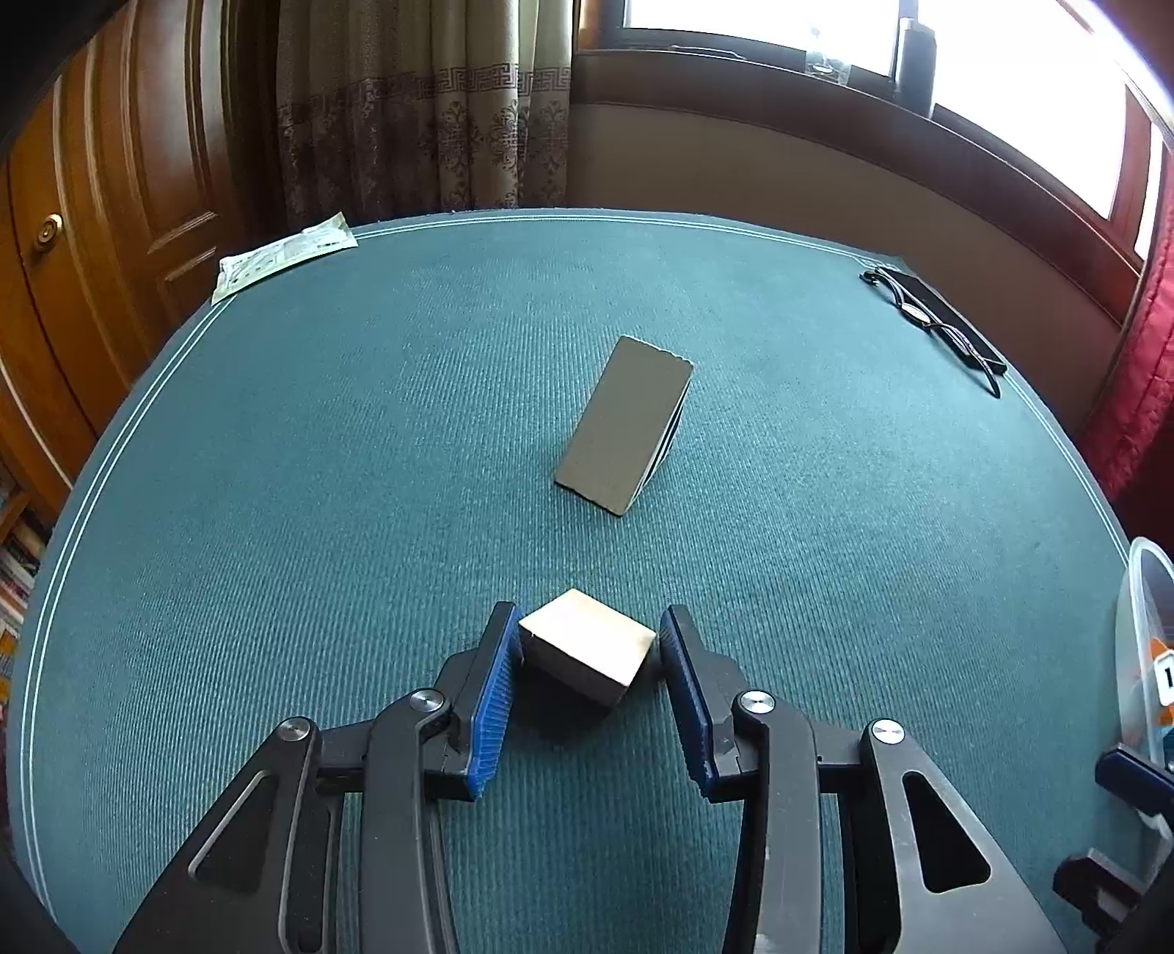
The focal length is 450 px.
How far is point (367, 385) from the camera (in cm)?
19.2
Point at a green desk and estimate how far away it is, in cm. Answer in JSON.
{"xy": [367, 456], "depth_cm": 16.5}
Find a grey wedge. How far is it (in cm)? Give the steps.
Location: (624, 424)
Endpoints: (591, 502), (664, 350)
Apparent size = √((664 - 591)² + (502 - 350)²) = 169 px
Physical size ≈ 5.8 cm
Distance from the camera = focal length × physical size / apparent size = 450 × 5.8 / 169 = 15.4 cm
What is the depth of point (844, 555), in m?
0.148
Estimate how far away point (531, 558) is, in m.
0.143
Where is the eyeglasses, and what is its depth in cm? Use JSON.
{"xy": [936, 320], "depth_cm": 28.9}
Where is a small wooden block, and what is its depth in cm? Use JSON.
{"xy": [585, 654], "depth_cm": 10.2}
